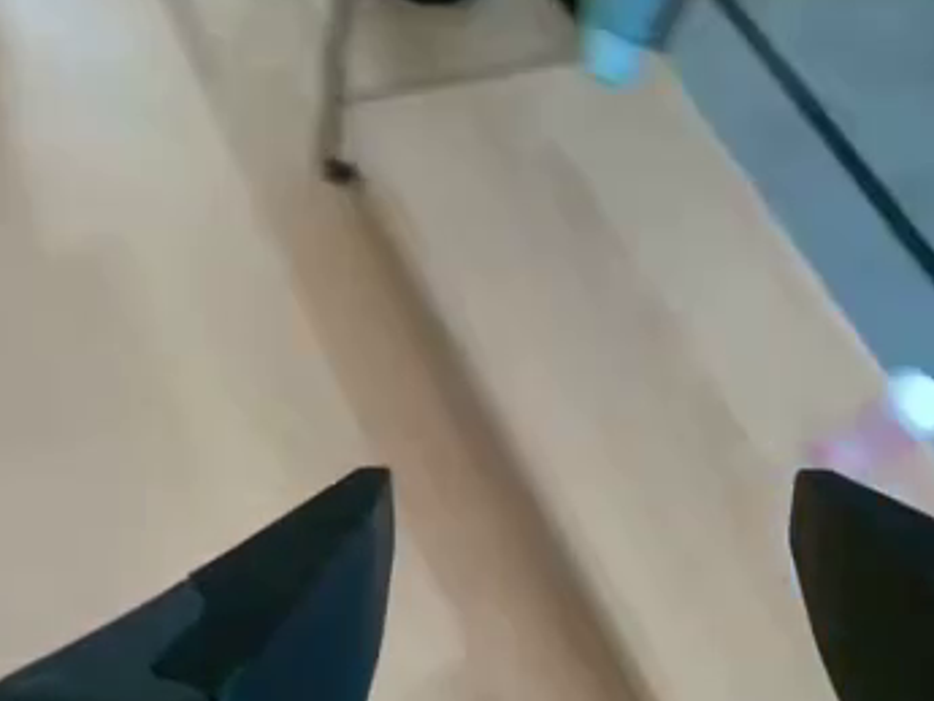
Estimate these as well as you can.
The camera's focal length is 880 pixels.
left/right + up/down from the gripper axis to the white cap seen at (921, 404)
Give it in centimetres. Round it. In the tool frame, pointing the fingers straight at the white cap seen at (921, 404) calls for a shift of 15 centimetres right and 8 centimetres down.
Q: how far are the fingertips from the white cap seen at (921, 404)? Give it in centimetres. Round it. Around 28 centimetres to the white cap seen at (921, 404).
